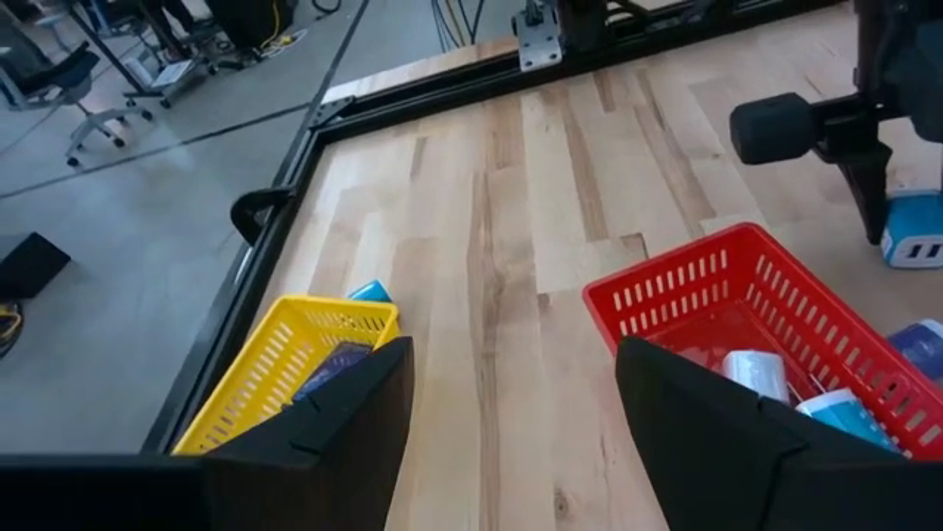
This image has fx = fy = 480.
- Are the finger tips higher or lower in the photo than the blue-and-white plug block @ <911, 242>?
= Lower.
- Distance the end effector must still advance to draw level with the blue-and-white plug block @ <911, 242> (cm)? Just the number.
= 17.0
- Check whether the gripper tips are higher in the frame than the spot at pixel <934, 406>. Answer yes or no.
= Yes.
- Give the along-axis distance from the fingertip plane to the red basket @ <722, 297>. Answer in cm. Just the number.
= 18.1
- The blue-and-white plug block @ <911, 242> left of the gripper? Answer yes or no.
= No.
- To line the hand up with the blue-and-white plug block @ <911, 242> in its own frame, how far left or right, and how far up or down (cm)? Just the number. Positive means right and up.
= (24.4, -2.4)
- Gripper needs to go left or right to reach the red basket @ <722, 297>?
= right
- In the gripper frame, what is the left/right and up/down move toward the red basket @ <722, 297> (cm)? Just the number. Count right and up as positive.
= (14.5, -6.3)
